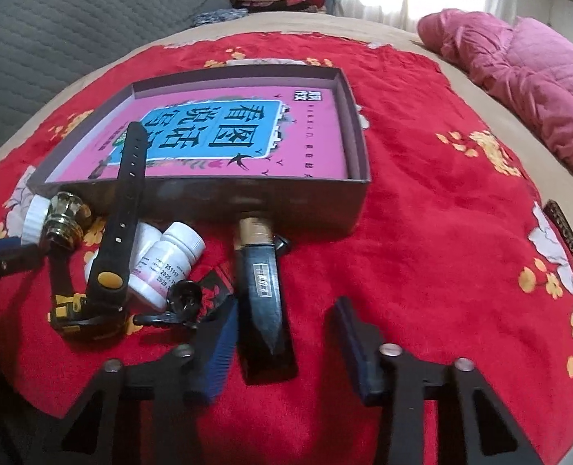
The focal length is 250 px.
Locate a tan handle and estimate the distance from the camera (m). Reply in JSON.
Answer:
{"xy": [255, 231], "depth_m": 0.132}

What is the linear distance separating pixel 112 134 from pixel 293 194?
0.250m

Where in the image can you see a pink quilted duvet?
(539, 87)

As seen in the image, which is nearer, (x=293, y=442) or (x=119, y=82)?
(x=293, y=442)

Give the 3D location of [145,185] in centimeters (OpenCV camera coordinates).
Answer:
(-8.4, -2.8, 13.2)

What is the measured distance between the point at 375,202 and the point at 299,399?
5.01 inches

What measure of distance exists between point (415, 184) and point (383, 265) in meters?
0.090

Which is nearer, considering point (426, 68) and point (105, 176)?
point (105, 176)

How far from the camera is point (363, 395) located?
2.43 inches

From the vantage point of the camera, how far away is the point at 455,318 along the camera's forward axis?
10.9 centimetres

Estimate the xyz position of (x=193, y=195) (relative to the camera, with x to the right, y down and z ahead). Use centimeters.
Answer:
(-5.3, -2.1, 13.6)

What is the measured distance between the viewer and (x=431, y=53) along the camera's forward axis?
635mm

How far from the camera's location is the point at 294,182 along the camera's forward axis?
12.3 cm

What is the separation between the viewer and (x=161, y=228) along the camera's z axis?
0.503ft

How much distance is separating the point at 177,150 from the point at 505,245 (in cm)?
27.8

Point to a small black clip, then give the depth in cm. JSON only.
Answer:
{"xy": [182, 300], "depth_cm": 11.4}

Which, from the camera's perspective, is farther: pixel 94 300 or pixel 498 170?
pixel 498 170

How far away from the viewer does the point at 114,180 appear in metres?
0.129

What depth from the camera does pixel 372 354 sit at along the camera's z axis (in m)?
0.074

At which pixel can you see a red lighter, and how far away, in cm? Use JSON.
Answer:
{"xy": [217, 282], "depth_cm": 12.7}

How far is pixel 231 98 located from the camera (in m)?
0.262
